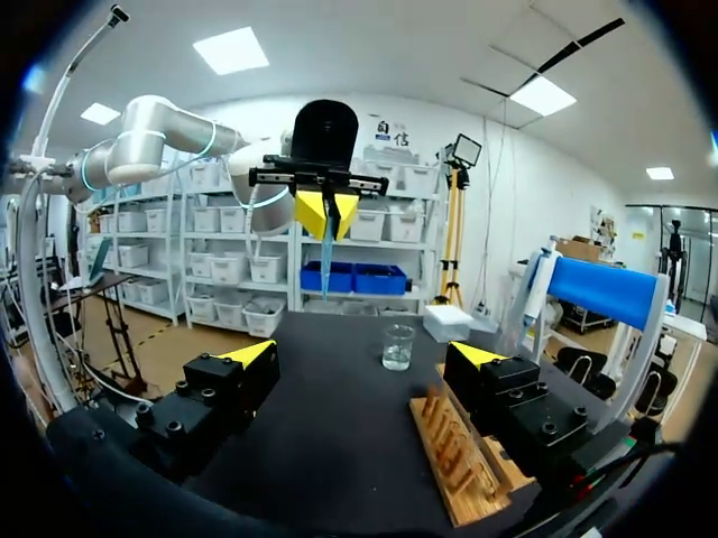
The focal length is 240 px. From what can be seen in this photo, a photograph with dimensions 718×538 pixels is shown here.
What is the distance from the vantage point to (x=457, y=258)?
2.09 metres

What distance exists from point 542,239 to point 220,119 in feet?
14.60

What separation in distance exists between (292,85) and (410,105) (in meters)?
1.35

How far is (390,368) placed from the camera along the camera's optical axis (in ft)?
1.50

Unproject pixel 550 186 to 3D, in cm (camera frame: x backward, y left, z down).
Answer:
(-247.4, -266.4, -107.1)

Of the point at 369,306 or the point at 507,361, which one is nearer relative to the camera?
the point at 507,361

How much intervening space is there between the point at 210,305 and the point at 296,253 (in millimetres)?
983

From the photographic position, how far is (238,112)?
2.12m

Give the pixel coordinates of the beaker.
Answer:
(398,349)

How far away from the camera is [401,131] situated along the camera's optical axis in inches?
89.55

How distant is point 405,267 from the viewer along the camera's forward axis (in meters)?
2.46

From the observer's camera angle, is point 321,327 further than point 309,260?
No

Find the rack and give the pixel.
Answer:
(453, 453)

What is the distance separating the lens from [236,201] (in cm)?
218.8

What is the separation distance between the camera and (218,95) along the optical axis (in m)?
1.92

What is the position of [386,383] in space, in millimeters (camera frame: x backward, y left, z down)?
(-408, -43, 234)

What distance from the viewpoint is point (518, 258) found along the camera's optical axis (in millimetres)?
2550

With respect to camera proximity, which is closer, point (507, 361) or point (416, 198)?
point (507, 361)

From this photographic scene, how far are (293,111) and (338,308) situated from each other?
2178mm
